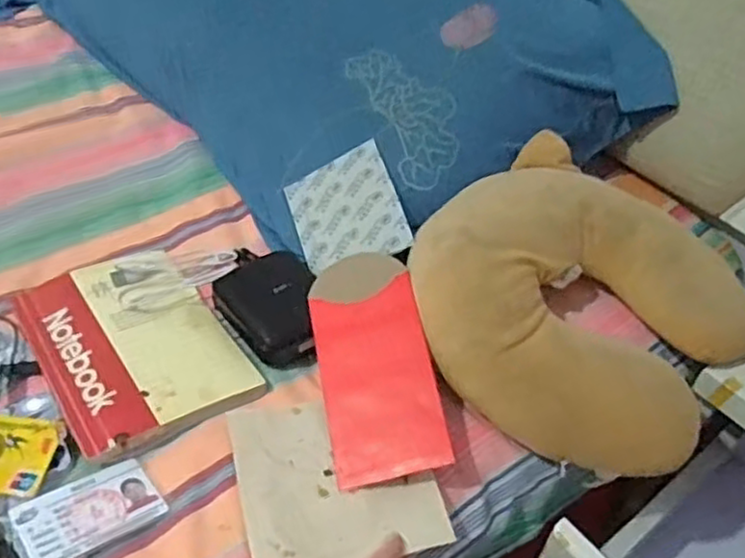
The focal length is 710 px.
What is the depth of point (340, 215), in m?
0.64
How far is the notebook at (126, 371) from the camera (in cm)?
57.0
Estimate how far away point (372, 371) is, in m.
0.55
